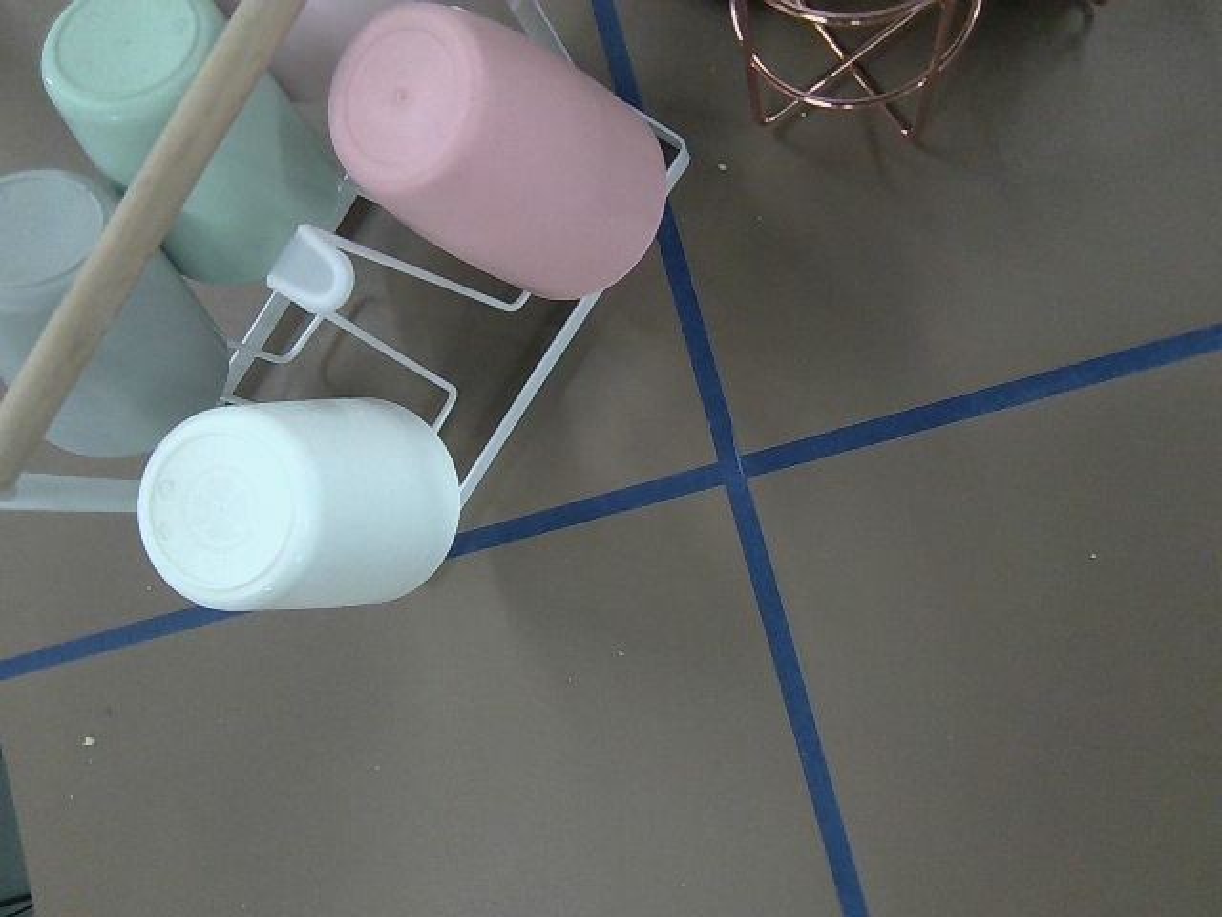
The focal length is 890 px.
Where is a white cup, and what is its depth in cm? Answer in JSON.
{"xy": [287, 505], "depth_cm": 24.2}
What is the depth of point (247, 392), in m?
0.43
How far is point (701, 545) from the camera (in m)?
0.38
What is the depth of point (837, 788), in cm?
36.4
